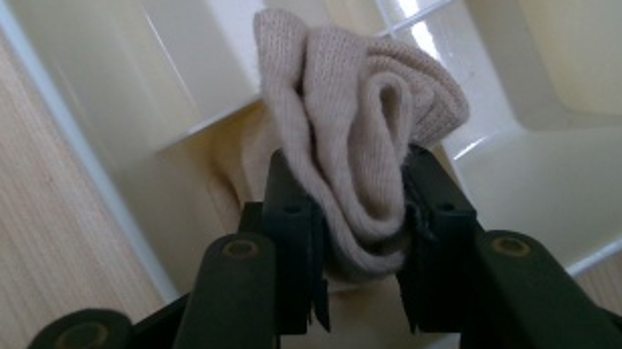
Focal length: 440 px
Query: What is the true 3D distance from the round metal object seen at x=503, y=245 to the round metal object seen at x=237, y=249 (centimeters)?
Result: around 5.1 centimetres
